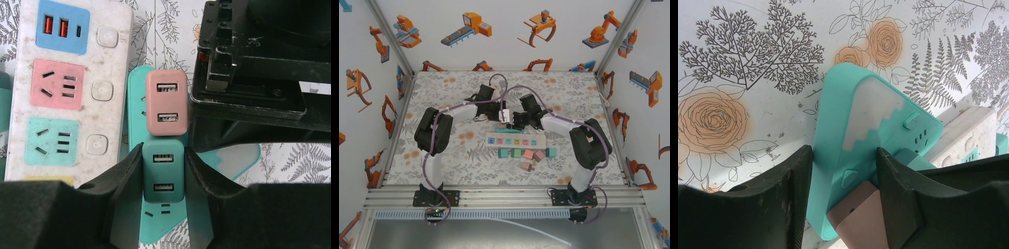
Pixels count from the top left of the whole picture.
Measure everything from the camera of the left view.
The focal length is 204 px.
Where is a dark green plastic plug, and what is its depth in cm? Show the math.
Pixel: (163, 179)
Endpoints: (163, 139), (163, 202)
Size in pixels = 202 − 139 = 63 px
Physical size ≈ 3.9 cm
Depth = focal length × physical size / size in pixels = 204 × 3.9 / 63 = 12.6 cm
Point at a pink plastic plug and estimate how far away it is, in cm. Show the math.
Pixel: (166, 103)
Endpoints: (167, 70), (167, 135)
Size in pixels = 135 − 70 = 65 px
Physical size ≈ 3.9 cm
Depth = focal length × physical size / size in pixels = 204 × 3.9 / 65 = 12.2 cm
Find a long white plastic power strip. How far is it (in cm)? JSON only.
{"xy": [117, 62], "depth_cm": 16.0}
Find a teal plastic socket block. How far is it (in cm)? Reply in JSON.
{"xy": [135, 98], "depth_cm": 16.6}
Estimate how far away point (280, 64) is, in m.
0.083
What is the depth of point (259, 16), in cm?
9.0
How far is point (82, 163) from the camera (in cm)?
15.5
